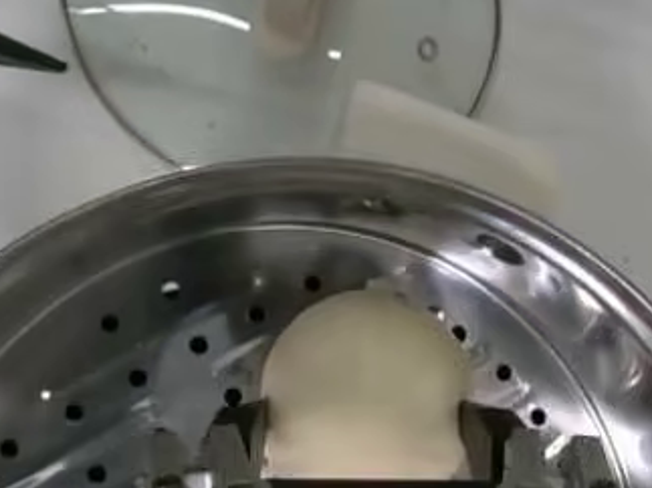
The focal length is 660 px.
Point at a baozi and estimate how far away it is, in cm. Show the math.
Position in the image: (366, 386)
Opposite edges: (261, 384), (467, 384)
Apparent size = 467 - 261 = 206 px
Actual size: about 7.1 cm
Depth = focal length * actual size / apparent size = 660 * 7.1 / 206 = 22.7 cm
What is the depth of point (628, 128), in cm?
45.9
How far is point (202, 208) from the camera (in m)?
0.238
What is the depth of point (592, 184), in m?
0.448
